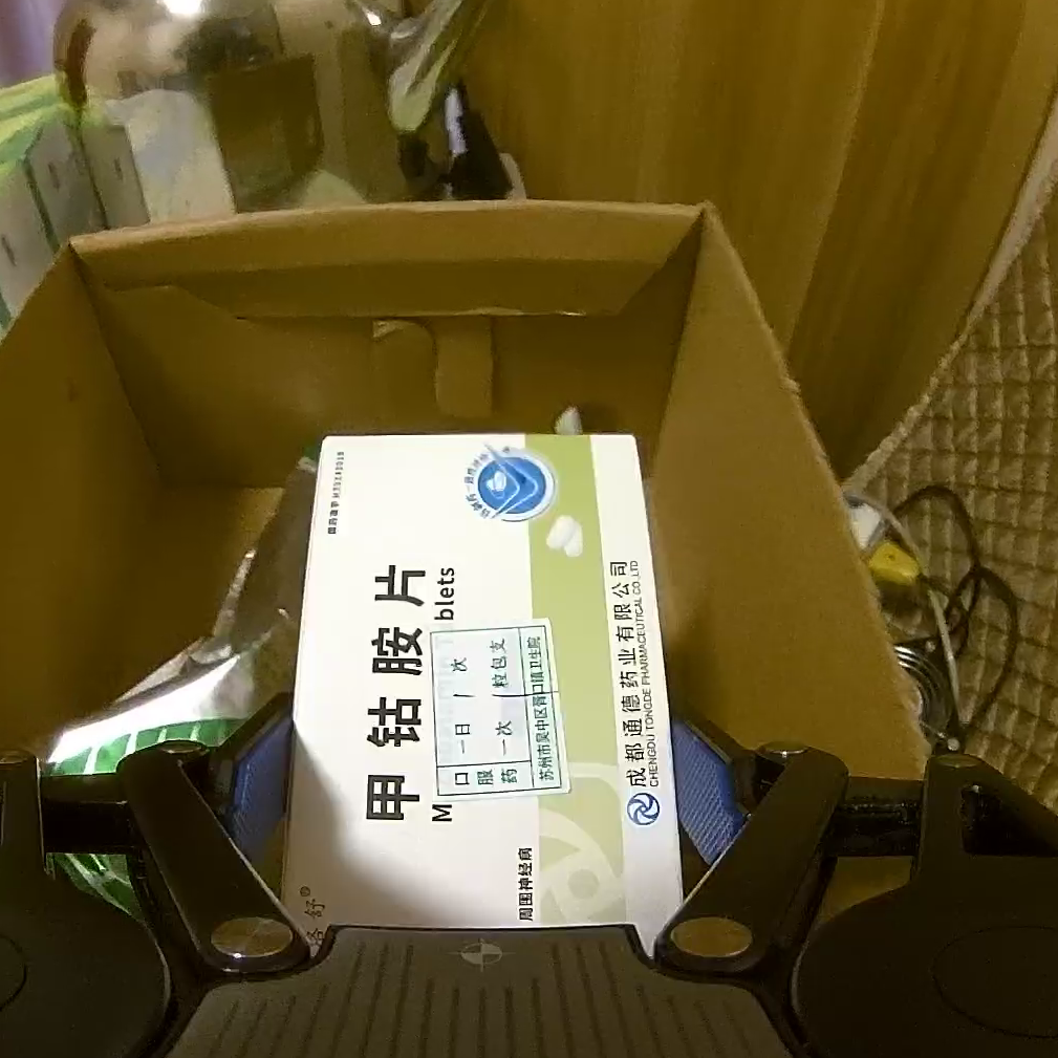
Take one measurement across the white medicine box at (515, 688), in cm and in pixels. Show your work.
Real span ≈ 6.3 cm
Endpoints: (295, 687), (663, 690)
Span in pixels = √((663 − 295)² + (690 − 687)²) = 368 px
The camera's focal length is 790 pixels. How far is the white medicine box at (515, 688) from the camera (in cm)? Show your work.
Depth = focal length × real span ÷ span in pixels = 790 × 6.3 ÷ 368 = 13.5 cm
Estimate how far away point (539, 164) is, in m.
0.529
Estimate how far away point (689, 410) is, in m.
0.259
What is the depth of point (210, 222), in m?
0.224
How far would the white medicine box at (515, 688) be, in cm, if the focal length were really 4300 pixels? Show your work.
Depth = focal length × real span ÷ span in pixels = 4300 × 6.3 ÷ 368 = 73.6 cm
